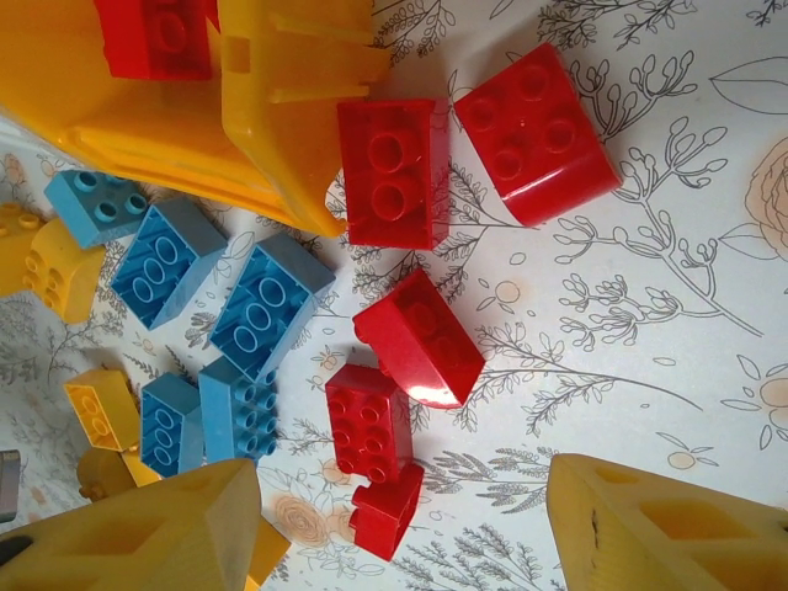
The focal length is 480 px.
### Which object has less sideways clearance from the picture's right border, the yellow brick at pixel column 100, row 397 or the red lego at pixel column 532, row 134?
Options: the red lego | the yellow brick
the red lego

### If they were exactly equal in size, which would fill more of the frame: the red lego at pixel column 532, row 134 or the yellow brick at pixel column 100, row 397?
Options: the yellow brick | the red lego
the red lego

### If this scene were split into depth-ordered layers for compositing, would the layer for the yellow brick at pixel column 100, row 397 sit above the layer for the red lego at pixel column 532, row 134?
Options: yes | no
no

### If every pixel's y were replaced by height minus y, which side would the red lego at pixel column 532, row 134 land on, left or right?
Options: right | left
right

